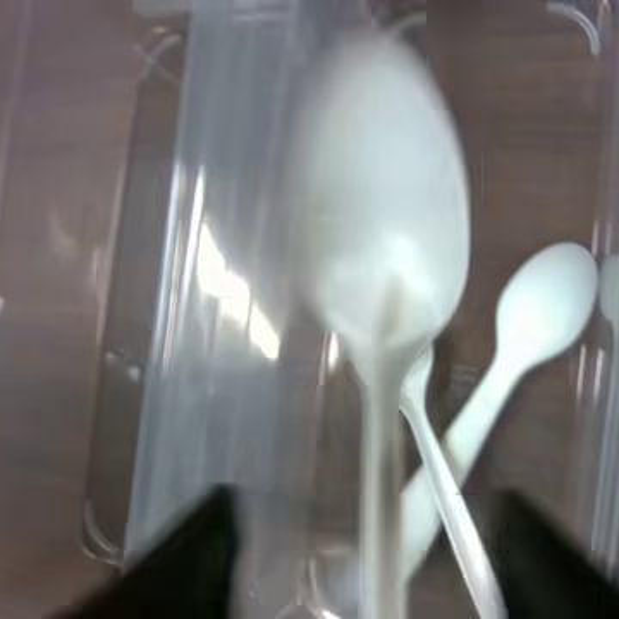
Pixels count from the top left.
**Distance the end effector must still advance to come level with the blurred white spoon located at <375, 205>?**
Something like 18 cm.

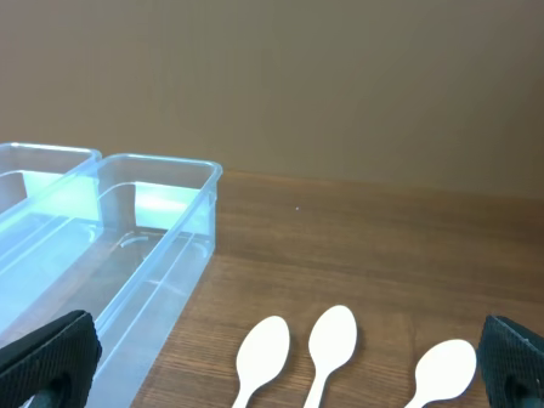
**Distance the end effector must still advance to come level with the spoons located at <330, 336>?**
Something like 18 cm.

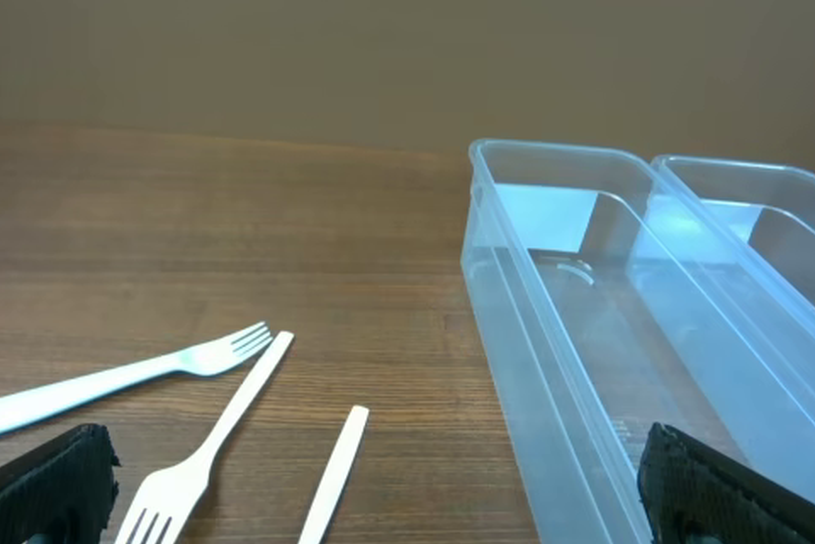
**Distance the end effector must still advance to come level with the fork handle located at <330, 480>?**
Something like 13 cm.

